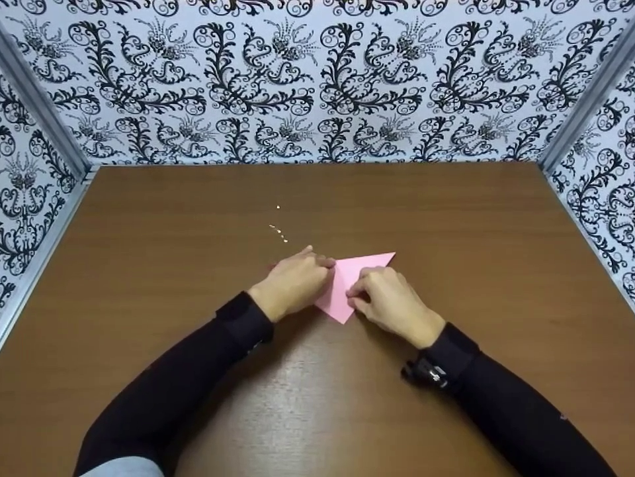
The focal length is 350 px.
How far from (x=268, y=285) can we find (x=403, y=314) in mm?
203

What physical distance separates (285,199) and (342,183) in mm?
153

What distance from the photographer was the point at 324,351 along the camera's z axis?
57.2cm

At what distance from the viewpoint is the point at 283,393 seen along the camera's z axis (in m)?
0.525

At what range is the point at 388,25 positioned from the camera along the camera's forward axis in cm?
63.8

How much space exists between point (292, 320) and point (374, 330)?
5.63 inches

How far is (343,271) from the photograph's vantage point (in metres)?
0.668

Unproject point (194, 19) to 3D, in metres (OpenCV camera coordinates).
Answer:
(-0.224, -0.396, 0.620)

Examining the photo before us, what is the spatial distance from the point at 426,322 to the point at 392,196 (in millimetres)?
398

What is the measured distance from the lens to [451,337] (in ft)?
1.609

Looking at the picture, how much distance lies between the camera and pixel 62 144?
81.0 centimetres

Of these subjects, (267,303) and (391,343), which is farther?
(391,343)

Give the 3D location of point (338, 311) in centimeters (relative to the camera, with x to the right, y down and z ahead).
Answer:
(3.7, 12.9, 61.6)

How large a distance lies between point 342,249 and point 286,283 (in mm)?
222

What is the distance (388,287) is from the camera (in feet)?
1.752

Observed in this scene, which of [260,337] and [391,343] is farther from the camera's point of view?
[391,343]

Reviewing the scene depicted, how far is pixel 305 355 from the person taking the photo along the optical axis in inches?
22.22

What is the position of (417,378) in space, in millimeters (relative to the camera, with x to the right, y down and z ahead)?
(150, 210, 525)

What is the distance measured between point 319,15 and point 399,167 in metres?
0.409

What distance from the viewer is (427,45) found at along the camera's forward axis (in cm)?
67.4
